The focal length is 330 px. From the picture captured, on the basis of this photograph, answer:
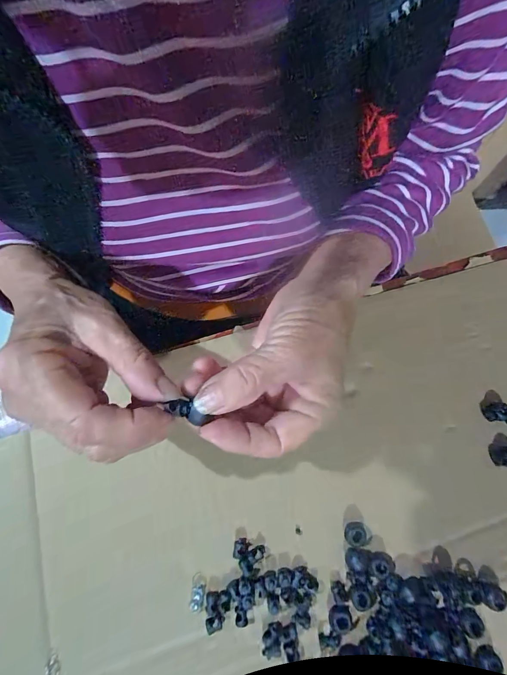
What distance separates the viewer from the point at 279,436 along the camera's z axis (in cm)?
17.8

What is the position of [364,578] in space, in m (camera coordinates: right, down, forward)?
(0.080, 0.173, 0.234)

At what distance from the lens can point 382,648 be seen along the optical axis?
0.214 m

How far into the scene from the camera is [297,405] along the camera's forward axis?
0.185m

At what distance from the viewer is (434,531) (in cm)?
25.1

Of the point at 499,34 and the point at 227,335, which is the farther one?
the point at 227,335

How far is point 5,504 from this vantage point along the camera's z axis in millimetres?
471

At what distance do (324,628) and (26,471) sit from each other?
1.650 ft

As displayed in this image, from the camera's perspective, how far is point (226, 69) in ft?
0.467

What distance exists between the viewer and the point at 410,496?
25.9 cm

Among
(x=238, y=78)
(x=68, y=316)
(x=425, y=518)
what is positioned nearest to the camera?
(x=238, y=78)

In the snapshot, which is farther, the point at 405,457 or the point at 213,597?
the point at 405,457

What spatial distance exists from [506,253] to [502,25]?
0.230 metres

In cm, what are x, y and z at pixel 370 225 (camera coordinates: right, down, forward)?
(8.0, -7.7, 22.3)

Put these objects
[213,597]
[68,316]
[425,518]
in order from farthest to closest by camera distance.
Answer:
[425,518]
[213,597]
[68,316]

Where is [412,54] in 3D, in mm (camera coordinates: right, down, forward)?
(72, -128, 148)

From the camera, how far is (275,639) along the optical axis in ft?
0.724

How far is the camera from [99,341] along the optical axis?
0.166 m

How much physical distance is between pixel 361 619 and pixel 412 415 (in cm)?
15.3

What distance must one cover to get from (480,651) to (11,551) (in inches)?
22.19

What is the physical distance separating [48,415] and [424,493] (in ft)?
0.888

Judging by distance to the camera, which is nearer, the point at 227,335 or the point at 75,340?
the point at 75,340

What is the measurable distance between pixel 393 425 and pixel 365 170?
200 millimetres
